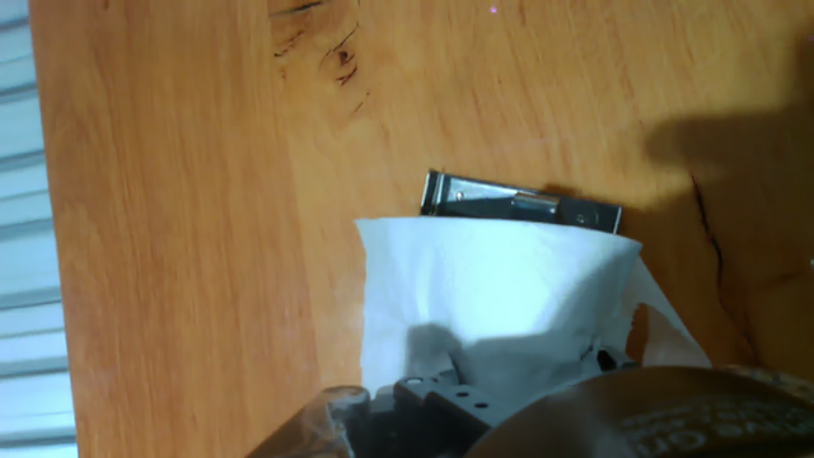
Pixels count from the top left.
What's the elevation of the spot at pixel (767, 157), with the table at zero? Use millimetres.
0
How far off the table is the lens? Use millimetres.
318
